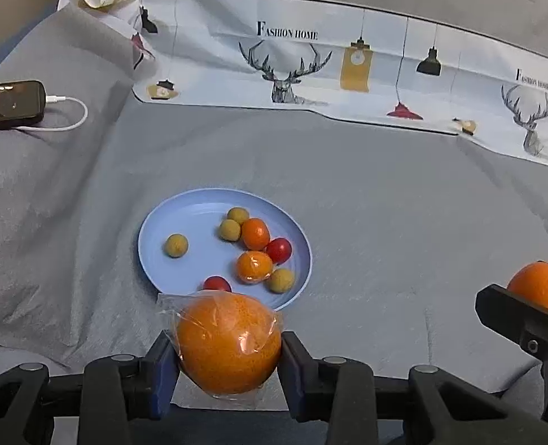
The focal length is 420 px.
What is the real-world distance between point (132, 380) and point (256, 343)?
0.044 meters

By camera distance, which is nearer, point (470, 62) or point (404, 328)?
point (404, 328)

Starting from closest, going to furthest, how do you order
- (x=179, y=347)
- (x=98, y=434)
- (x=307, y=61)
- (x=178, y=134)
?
(x=98, y=434), (x=179, y=347), (x=178, y=134), (x=307, y=61)

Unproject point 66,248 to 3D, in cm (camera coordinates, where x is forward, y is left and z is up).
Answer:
(41.9, 22.5, -2.7)

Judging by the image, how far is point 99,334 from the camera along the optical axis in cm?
37.6

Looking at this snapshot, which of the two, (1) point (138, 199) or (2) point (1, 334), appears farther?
(1) point (138, 199)

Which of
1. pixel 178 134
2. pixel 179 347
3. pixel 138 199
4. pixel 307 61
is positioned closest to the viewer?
pixel 179 347

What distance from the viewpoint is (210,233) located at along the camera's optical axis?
1.653ft

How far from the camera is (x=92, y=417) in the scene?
69 mm

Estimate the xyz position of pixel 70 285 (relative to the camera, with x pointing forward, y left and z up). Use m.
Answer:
(0.404, 0.214, -0.066)

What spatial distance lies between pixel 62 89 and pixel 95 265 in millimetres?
217

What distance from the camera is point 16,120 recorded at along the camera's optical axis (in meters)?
0.347

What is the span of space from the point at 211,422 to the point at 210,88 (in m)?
0.612

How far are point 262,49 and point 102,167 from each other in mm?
421

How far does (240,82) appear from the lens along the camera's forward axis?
80.0 centimetres

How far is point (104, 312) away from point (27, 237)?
11.2cm

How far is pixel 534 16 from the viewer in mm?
773

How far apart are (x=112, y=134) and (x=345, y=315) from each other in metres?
0.429

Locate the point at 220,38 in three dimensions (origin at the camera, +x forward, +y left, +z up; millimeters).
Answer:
(768, 99, 363)

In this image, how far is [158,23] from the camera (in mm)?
712

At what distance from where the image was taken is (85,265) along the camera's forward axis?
0.434m

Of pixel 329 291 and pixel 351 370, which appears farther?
pixel 329 291

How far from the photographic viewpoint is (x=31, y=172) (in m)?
0.350
